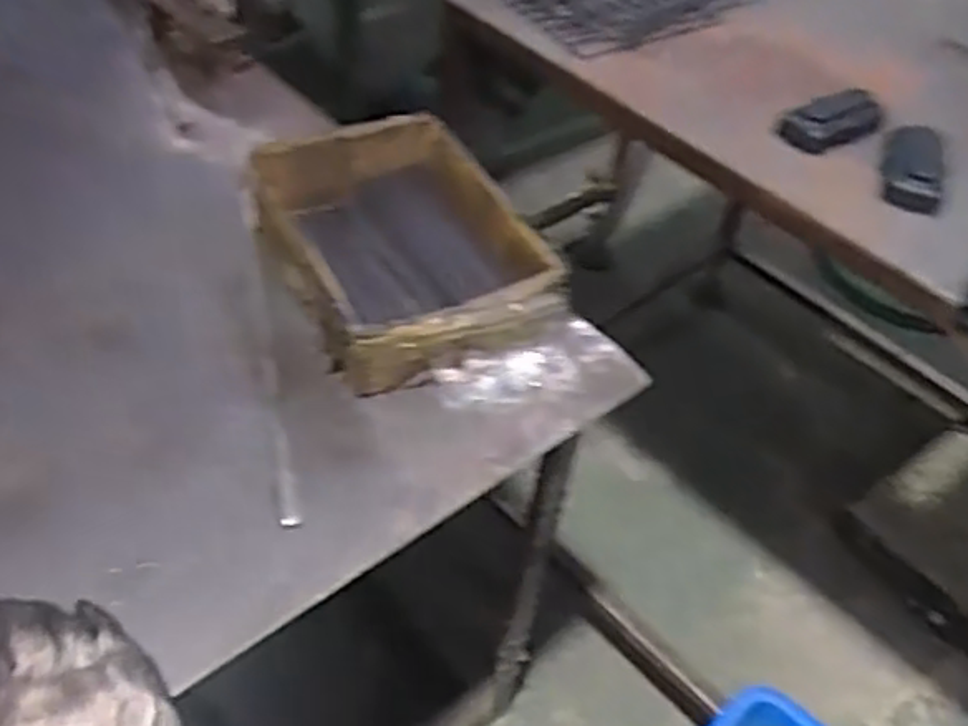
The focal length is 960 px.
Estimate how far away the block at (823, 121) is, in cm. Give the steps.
Edge pixels: (781, 138), (878, 103)
True size ≈ 9.2 cm
Size in pixels = √((878 - 781)² + (138 - 103)²) = 103 px
Depth = focal length × true size / size in pixels = 960 × 9.2 / 103 = 85.7 cm
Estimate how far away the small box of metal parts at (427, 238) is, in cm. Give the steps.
Edge pixels: (274, 142), (388, 391)
True size ≈ 22.5 cm
Size in pixels = √((388 - 274)² + (391 - 142)²) = 274 px
Depth = focal length × true size / size in pixels = 960 × 22.5 / 274 = 78.8 cm
